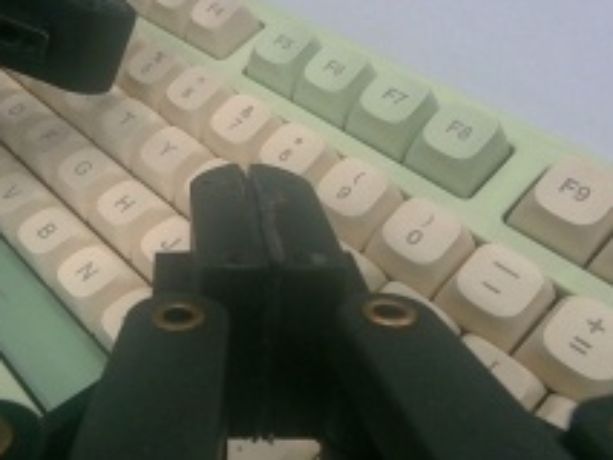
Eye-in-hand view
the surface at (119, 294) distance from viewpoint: 6 inches
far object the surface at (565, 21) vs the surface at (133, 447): The surface at (565, 21)
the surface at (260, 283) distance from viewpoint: 3 inches
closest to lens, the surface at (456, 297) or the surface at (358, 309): The surface at (358, 309)
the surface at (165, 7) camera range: 8 inches
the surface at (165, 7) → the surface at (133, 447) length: 7 inches
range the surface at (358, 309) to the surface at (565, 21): 8 inches
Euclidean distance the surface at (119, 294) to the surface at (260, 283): 3 inches
